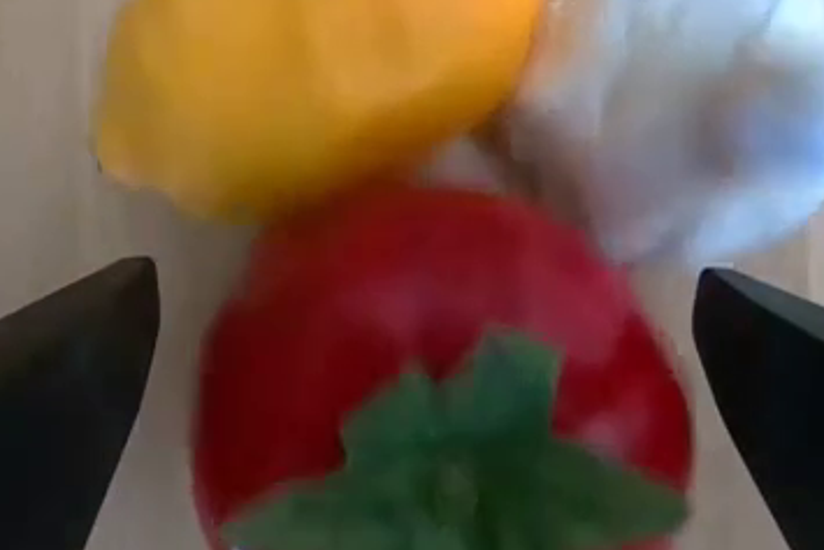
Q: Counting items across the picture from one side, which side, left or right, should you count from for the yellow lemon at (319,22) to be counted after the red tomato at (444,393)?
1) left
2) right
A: 2) right
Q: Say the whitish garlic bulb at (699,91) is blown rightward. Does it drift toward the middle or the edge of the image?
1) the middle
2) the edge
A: 2) the edge
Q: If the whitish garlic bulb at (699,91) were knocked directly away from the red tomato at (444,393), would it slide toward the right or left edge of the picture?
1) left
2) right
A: 2) right
